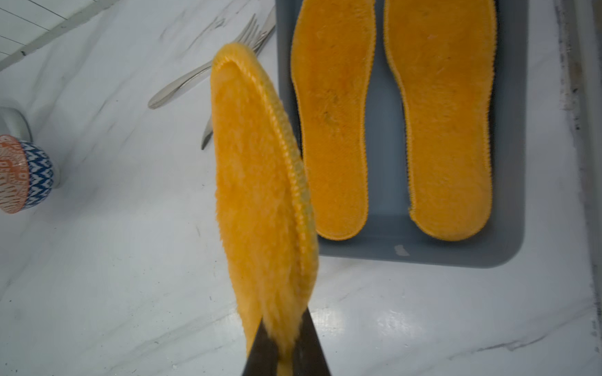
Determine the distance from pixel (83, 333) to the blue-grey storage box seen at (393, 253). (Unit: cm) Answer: 53.3
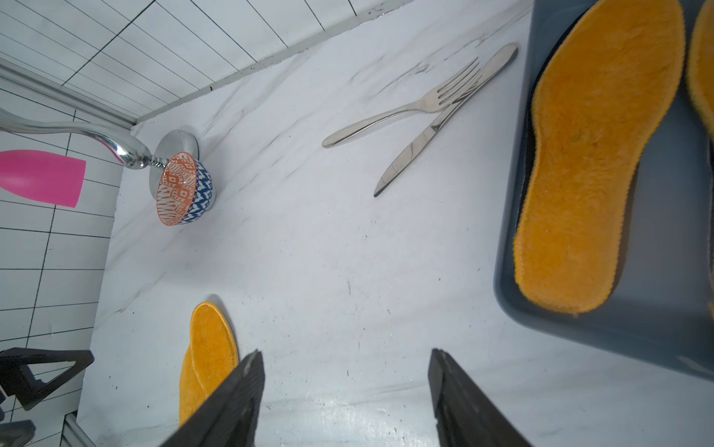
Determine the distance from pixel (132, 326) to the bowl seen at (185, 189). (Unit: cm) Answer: 31.0
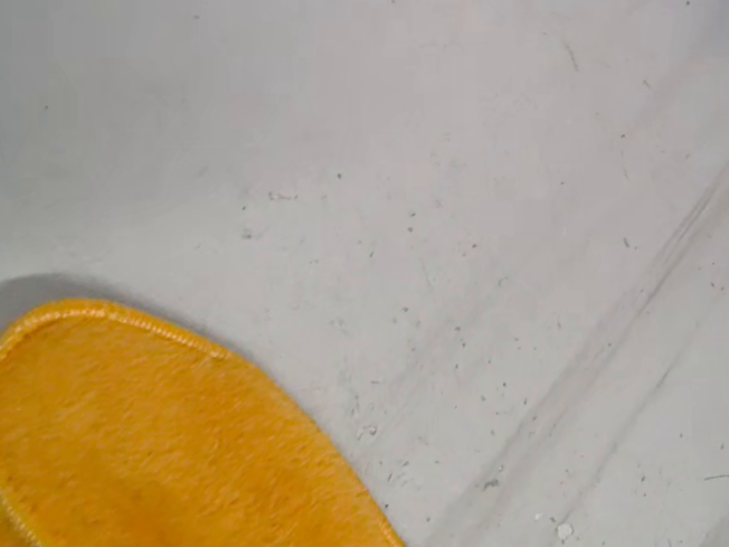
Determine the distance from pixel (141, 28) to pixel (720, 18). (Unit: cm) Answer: 32.7
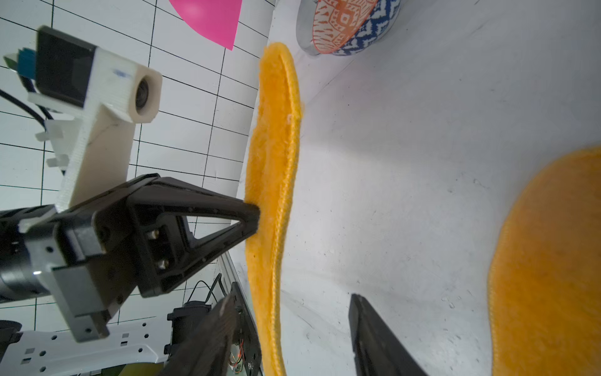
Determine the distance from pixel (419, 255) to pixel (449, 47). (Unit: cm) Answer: 16.7
